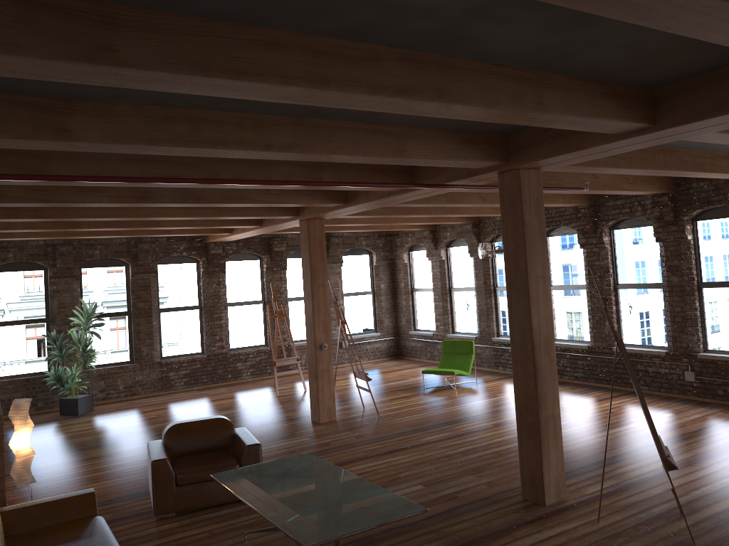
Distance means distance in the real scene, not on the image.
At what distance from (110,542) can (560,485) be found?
3.84m

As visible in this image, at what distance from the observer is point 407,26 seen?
10.0ft

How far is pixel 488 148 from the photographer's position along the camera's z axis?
5628mm

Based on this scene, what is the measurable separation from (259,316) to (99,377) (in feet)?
11.7

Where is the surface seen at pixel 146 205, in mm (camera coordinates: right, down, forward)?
(-2454, -429, 7091)

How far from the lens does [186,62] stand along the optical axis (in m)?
2.75

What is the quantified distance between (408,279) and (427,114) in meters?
12.1

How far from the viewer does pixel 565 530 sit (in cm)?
517

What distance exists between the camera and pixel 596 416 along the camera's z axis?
881 centimetres

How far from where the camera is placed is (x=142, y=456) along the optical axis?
828cm

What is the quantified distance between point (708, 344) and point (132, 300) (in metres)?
10.4

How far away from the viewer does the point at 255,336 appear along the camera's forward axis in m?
14.3

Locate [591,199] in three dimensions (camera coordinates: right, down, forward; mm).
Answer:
(3890, -762, 10787)

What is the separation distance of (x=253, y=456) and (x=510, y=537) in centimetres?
262

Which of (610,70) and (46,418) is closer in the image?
(610,70)

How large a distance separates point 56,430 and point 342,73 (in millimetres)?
9348

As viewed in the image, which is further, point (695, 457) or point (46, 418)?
point (46, 418)

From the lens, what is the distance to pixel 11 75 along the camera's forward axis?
2.62 meters

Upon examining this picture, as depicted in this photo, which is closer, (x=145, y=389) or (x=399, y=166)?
(x=399, y=166)

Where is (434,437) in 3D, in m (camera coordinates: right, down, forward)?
(0.92, 2.54, 8.25)

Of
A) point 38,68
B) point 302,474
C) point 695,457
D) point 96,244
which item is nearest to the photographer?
point 38,68

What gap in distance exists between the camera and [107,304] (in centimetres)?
1269

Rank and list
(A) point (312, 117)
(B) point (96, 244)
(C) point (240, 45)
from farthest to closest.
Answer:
(B) point (96, 244)
(A) point (312, 117)
(C) point (240, 45)
